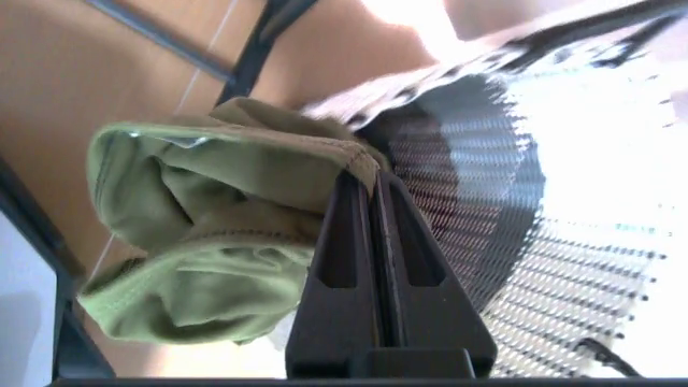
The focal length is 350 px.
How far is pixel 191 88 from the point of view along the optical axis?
537mm

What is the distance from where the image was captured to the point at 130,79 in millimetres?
500

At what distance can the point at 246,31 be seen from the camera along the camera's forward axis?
55.4 centimetres

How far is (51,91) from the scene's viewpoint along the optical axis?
46.4 cm

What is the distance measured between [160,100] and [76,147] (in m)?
0.131

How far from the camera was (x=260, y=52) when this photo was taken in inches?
22.40

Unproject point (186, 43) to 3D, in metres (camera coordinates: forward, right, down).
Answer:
(0.521, -0.232, -0.228)

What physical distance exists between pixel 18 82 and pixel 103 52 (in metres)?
0.107

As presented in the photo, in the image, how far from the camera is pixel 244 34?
0.553m

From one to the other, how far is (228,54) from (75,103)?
0.222 meters

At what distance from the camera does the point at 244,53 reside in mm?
559

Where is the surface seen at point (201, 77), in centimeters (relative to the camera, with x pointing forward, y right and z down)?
(53.9, -21.6, -18.2)

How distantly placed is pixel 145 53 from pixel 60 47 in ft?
0.325

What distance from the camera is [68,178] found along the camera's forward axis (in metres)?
0.495

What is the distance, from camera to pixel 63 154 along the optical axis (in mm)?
485

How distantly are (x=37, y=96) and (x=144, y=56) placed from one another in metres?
0.144

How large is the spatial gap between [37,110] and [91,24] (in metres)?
0.136

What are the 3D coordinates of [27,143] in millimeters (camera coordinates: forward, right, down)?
(465, -421, -70)
